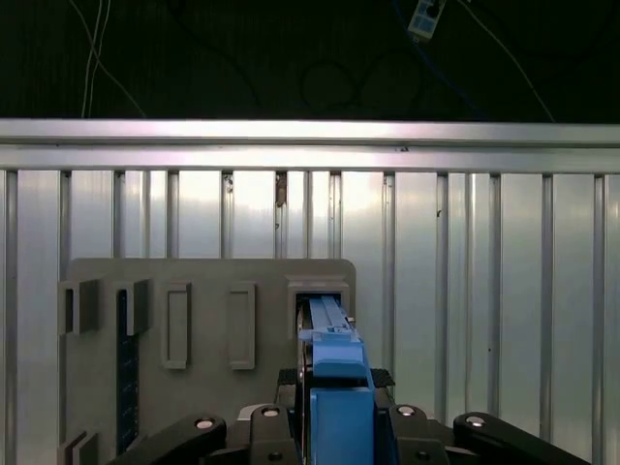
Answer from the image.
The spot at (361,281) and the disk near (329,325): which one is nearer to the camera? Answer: the disk near (329,325)
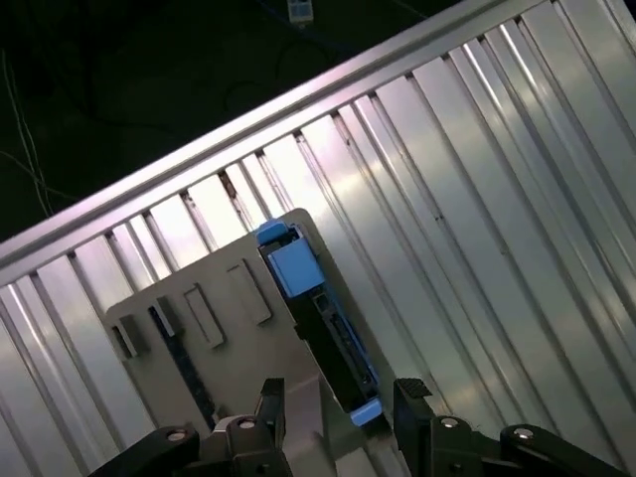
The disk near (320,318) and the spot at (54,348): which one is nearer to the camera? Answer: the disk near (320,318)
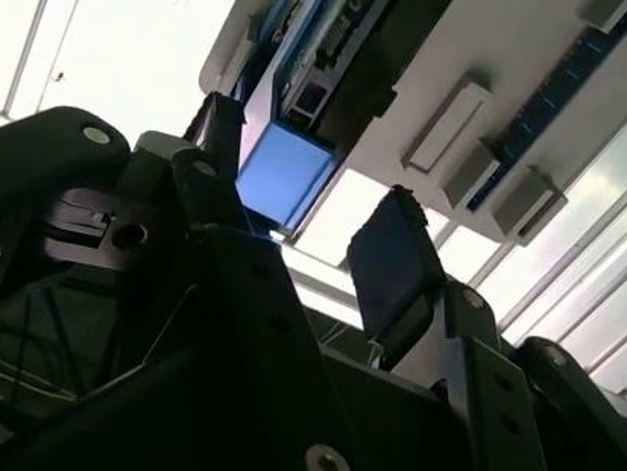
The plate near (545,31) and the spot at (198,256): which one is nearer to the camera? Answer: the spot at (198,256)
